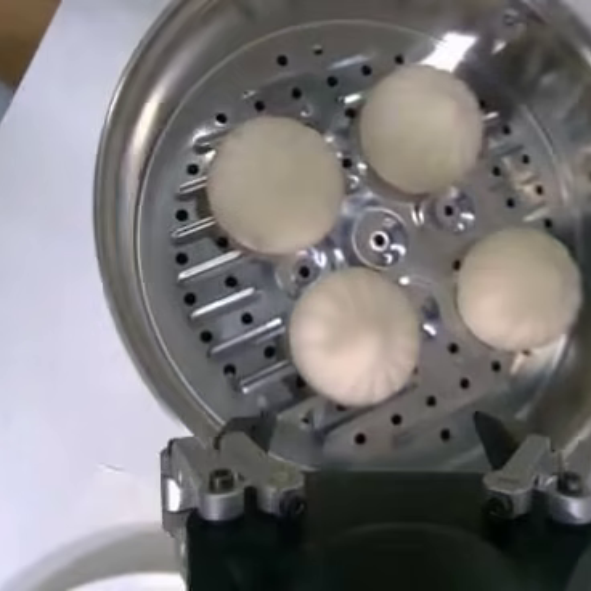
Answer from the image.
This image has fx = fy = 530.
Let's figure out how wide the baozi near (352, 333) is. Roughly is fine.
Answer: 0.07 metres
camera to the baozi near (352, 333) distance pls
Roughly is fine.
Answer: 0.27 metres
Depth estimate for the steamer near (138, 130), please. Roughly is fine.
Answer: 0.25 metres
